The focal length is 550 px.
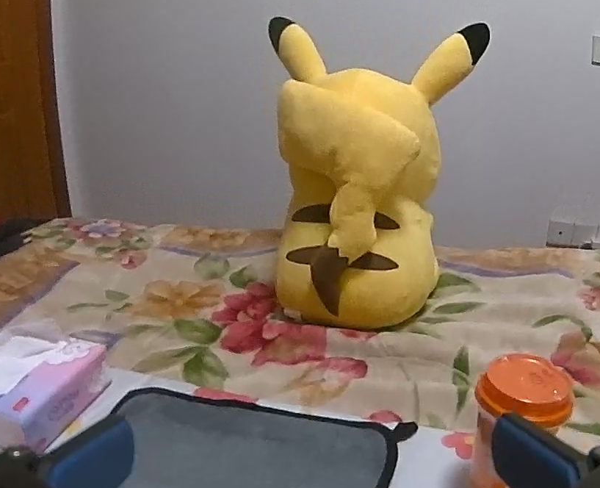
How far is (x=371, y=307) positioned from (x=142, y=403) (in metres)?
0.34

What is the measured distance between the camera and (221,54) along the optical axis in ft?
5.73

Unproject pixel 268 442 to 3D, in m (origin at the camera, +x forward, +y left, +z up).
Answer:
(0.512, 0.032, -0.195)

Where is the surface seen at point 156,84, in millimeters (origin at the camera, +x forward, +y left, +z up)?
(1841, 510, 575)

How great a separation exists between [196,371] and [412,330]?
30.9 cm

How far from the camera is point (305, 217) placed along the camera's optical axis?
0.78 m

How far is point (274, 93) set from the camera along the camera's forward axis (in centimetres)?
175.1

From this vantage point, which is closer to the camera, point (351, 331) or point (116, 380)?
point (116, 380)

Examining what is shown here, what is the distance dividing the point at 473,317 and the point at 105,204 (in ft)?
5.52

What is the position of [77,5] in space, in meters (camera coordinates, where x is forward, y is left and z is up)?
(1.806, 0.843, 0.919)

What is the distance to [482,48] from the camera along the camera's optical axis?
0.77m

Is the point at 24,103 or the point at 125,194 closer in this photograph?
the point at 24,103

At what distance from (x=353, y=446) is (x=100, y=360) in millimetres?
304

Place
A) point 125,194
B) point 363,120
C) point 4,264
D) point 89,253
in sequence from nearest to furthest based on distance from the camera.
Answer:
point 363,120 → point 4,264 → point 89,253 → point 125,194

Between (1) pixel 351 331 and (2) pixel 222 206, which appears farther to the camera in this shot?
(2) pixel 222 206

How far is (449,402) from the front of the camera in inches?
23.70

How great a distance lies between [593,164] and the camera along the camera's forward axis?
1.54 metres

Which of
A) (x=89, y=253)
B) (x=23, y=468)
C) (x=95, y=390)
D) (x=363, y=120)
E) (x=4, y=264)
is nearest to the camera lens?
(x=23, y=468)

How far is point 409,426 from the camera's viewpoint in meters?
0.53

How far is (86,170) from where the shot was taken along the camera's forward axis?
80.64 inches

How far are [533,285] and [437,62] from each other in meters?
0.40

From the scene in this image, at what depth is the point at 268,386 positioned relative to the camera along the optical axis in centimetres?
65.2

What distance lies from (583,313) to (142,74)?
5.389ft
